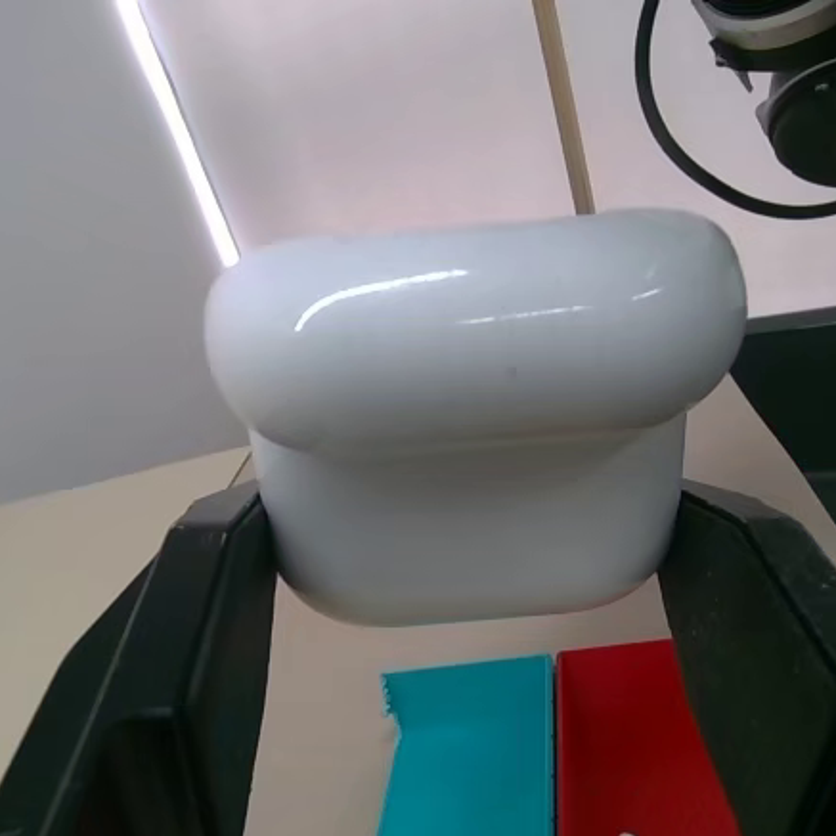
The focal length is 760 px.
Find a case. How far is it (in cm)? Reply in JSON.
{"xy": [471, 419], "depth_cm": 7.2}
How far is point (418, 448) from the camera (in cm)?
7.7
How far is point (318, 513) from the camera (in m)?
0.086
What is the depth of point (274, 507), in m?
0.088
